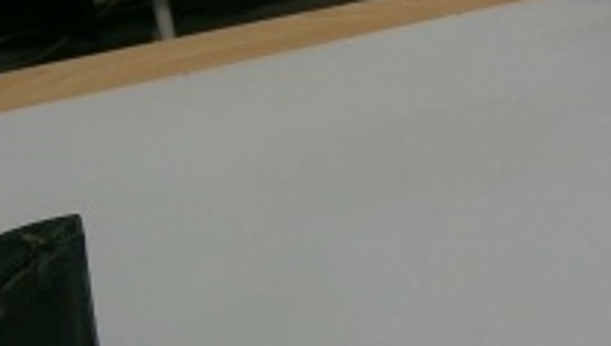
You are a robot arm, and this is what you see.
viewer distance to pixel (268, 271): 27 centimetres.
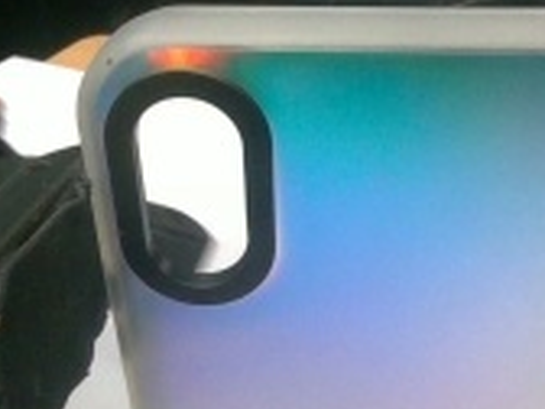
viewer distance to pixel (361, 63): 7 centimetres.
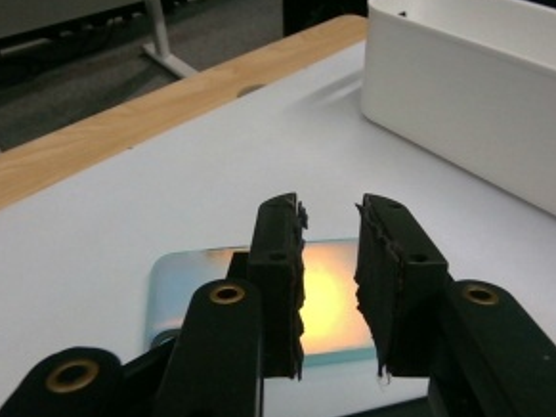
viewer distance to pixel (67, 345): 22 centimetres.
